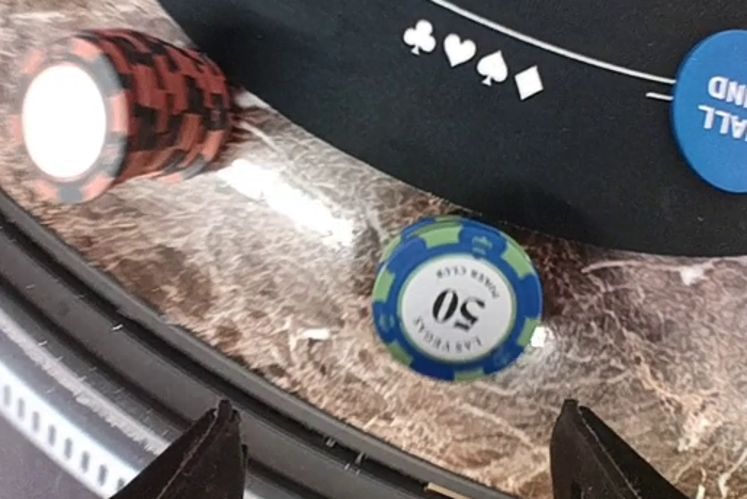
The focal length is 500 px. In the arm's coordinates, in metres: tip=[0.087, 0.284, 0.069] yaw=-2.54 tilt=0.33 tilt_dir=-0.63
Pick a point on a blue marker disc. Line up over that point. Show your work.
Blue marker disc: pixel (737, 104)
Where the gripper would land: (409, 383)
Offset right in the image ≈ 0.094 m
Offset up in the image ≈ 0.070 m
Image right, in the arm's axes = (cos(yaw), sin(yaw)) = (cos(-2.54), sin(-2.54)) = (-0.824, -0.566)
Image up, in the arm's axes = (-sin(yaw), cos(yaw)) = (0.566, -0.824)
Move = offset right · image right + offset up · image up = 0.094 · (-0.824, -0.566) + 0.070 · (0.566, -0.824) = (-0.038, -0.111) m
Goal = tip + move = (0.087, 0.284) + (-0.038, -0.111) = (0.049, 0.173) m
Length of the move = √((-0.038)² + (-0.111)²) = 0.117 m
Lined up already (within 0.02 m)? 0.117 ≥ 0.02, so no
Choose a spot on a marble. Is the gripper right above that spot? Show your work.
Marble: pixel (731, 365)
Where the gripper would land: (409, 383)
Offset right in the image ≈ 0.110 m
Offset up in the image ≈ -0.018 m, after correcting for the viewing angle (in raw pixels, the point is above the landing spot)
Image right, in the arm's axes = (cos(yaw), sin(yaw)) = (cos(-2.54), sin(-2.54)) = (-0.824, -0.566)
Image up, in the arm's axes = (-sin(yaw), cos(yaw)) = (0.566, -0.824)
Move = offset right · image right + offset up · image up = 0.110 · (-0.824, -0.566) + (-0.018) · (0.566, -0.824) = (-0.101, -0.047) m
Goal = tip + move = (0.087, 0.284) + (-0.101, -0.047) = (-0.014, 0.237) m
Length of the move = √((-0.101)² + (-0.047)²) = 0.111 m
Lined up (within 0.02 m)? 0.111 ≥ 0.02, so no
